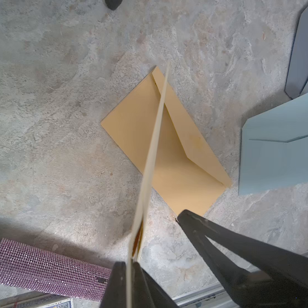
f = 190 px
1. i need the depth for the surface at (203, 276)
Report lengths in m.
0.337 meters
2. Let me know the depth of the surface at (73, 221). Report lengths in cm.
22.6 centimeters
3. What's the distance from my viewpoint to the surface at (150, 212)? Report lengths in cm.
27.8 centimeters
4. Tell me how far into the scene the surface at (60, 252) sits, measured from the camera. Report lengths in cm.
22.2 centimeters
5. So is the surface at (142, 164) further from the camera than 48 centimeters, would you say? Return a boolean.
false
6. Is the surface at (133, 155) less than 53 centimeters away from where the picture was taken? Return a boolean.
true
